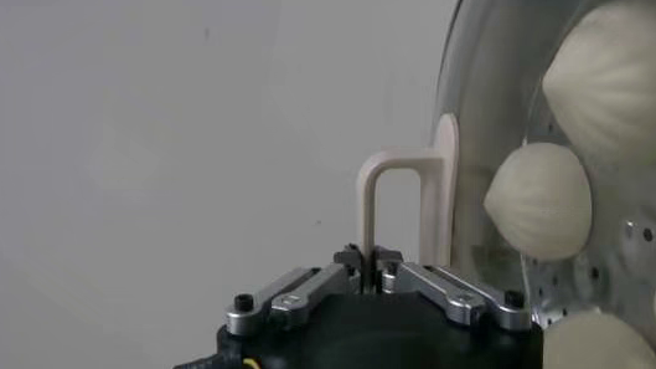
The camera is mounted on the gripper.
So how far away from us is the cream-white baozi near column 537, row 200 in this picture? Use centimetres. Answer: 24.7
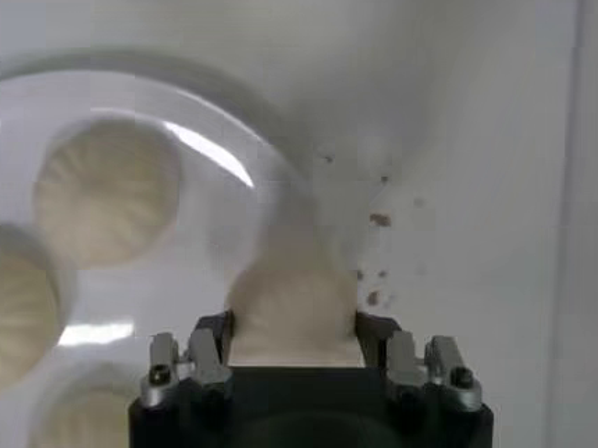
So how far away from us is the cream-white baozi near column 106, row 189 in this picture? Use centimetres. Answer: 31.8
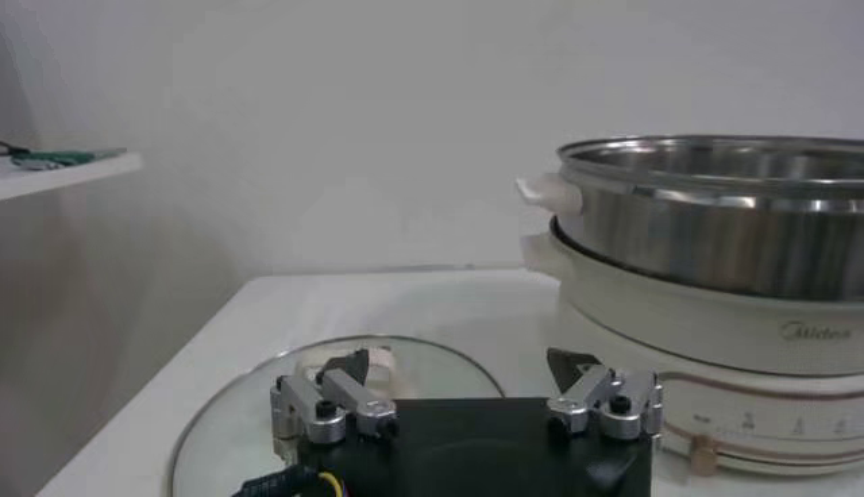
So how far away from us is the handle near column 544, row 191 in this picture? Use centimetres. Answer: 36.5
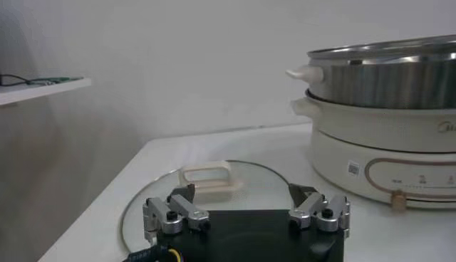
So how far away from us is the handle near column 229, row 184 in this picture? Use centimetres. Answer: 37.9
